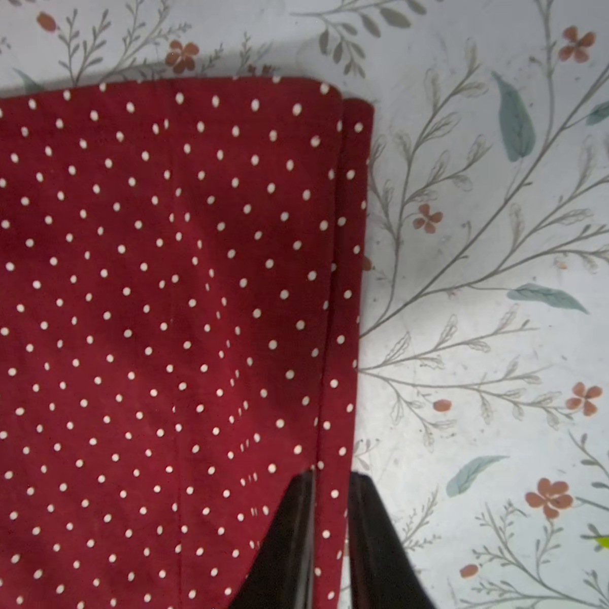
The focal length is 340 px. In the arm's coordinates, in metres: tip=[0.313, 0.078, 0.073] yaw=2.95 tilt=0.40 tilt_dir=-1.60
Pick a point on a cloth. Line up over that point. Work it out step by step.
Cloth: pixel (113, 242)
Going straight down, the gripper lands at: (348, 406)
Gap right in the picture ≈ -0.113 m
Gap up in the picture ≈ 0.072 m
Picture right, in the arm's axes = (cos(yaw), sin(yaw)) = (cos(2.95), sin(2.95)) = (-0.982, 0.190)
Picture up, in the arm's axes = (-sin(yaw), cos(yaw)) = (-0.190, -0.982)
Move = gap right · picture right + gap up · picture up = -0.113 · (-0.982, 0.190) + 0.072 · (-0.190, -0.982) = (0.097, -0.092) m
Goal = tip + move = (0.313, 0.078) + (0.097, -0.092) = (0.410, -0.014) m
Distance to move = √(0.097² + (-0.092)²) = 0.134 m
Lined up already (within 0.02 m)? 0.134 ≥ 0.02, so no
